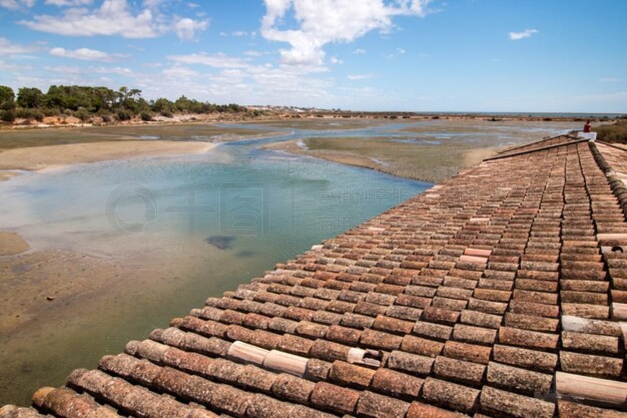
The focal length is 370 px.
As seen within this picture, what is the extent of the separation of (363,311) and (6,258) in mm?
11295

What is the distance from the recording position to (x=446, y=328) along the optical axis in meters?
3.38

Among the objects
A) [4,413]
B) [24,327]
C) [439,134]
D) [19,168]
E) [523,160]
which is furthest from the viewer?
[439,134]

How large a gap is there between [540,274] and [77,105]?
93.0 metres

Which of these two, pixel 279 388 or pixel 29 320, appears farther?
pixel 29 320

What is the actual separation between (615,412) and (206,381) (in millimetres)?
2792

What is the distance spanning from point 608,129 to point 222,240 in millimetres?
32512

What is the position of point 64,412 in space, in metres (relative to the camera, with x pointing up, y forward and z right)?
(-1.65, 3.05, -2.03)

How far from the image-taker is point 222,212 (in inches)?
613

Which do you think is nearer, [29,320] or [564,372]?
[564,372]

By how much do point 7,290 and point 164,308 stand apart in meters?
4.01

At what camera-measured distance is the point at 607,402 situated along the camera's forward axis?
7.16 feet

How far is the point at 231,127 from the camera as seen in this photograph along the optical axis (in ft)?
229

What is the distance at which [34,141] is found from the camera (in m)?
39.0

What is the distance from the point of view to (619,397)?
217 centimetres

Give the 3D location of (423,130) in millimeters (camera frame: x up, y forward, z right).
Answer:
(13415, 63906, 18740)

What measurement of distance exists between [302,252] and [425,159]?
2092cm

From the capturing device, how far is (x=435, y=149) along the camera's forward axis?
35125mm

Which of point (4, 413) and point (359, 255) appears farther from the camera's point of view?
point (359, 255)

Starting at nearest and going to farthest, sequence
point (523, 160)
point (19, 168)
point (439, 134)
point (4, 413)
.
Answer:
point (4, 413), point (523, 160), point (19, 168), point (439, 134)

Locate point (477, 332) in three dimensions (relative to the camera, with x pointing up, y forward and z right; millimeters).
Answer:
(-1053, 3199, 1403)

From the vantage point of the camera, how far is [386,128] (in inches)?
2758

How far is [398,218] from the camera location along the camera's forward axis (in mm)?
8516
